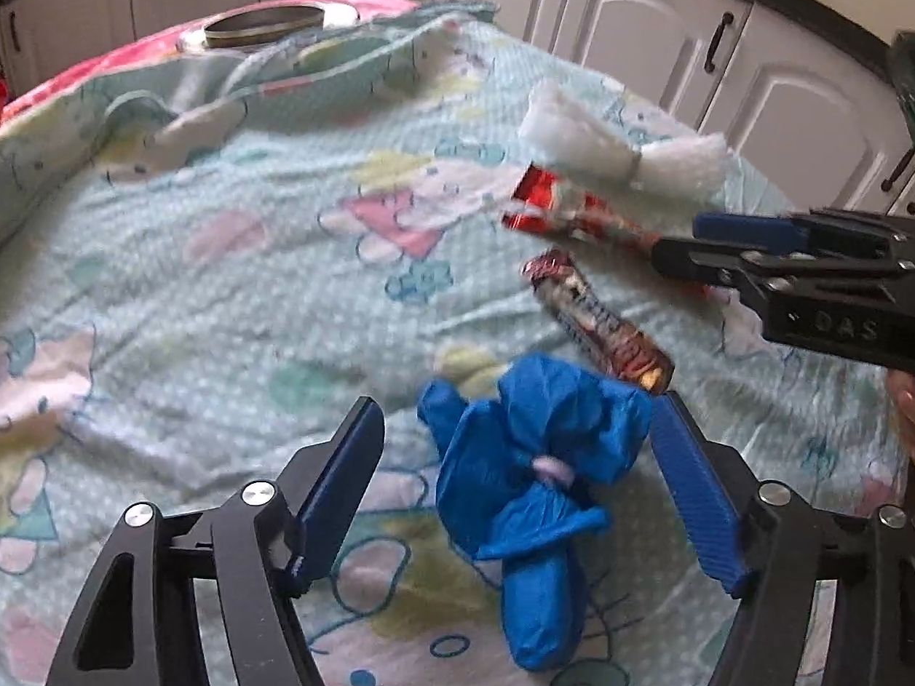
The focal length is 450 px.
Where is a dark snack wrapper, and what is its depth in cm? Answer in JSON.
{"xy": [614, 342], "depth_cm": 16.7}
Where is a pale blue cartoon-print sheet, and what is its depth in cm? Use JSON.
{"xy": [177, 263], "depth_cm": 15.2}
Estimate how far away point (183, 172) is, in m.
0.185
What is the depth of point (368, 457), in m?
0.102
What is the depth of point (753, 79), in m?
0.653
